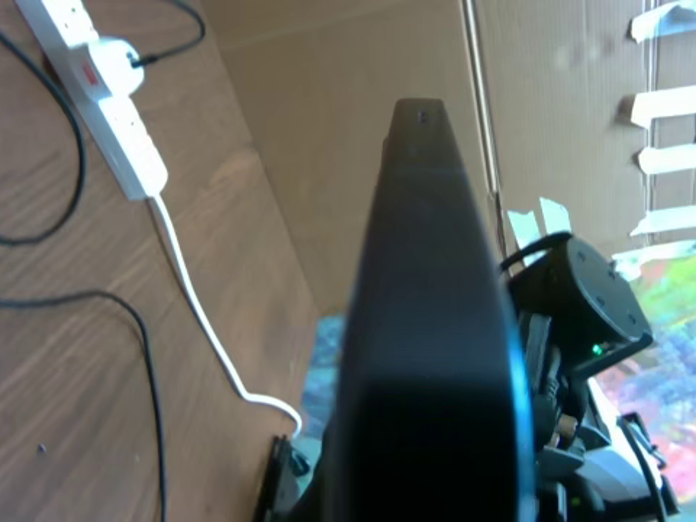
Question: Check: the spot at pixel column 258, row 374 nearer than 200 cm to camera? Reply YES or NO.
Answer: YES.

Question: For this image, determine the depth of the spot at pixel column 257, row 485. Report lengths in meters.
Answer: About 0.648 m.

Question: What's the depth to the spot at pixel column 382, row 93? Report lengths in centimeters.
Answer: About 87.0 cm.

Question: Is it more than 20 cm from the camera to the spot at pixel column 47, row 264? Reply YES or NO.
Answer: YES.

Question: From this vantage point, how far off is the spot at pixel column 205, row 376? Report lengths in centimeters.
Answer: About 58.5 cm.

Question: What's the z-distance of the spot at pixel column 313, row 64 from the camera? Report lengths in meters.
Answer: About 0.858 m.

